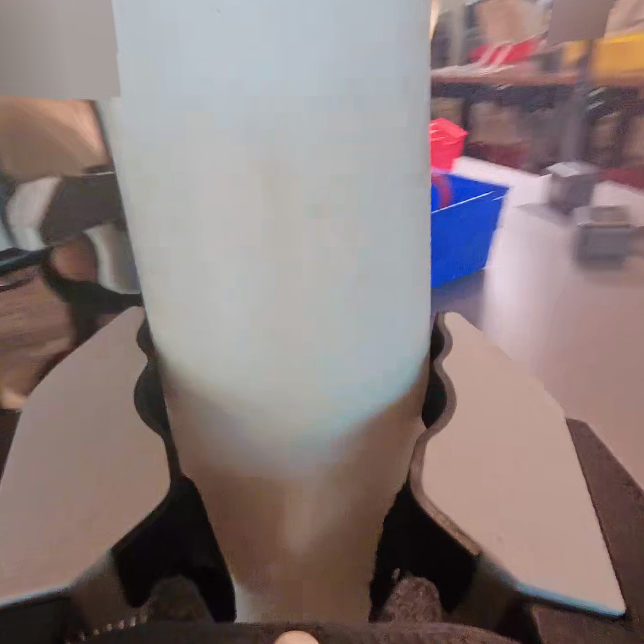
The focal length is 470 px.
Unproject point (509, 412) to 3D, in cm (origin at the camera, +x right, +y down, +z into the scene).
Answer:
(3.6, 1.8, 9.1)

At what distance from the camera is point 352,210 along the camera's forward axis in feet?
0.289

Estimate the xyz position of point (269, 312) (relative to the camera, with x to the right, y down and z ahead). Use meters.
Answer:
(-0.011, -0.002, 0.090)

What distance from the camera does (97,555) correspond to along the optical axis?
6.1 cm

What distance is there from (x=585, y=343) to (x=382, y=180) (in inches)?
17.57

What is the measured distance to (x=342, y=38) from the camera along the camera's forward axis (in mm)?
79

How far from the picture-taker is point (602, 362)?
1.426ft

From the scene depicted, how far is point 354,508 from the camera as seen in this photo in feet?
0.361

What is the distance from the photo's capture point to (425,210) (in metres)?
0.102

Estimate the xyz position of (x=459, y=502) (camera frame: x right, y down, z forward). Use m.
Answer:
(0.021, 0.028, 0.072)

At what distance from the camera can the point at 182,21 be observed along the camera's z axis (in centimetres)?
7.5

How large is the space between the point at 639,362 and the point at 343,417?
0.430 m

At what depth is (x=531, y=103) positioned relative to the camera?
8.615ft

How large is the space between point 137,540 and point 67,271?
0.360 feet

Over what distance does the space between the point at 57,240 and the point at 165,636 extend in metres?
0.099

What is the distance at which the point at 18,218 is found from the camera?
112 millimetres
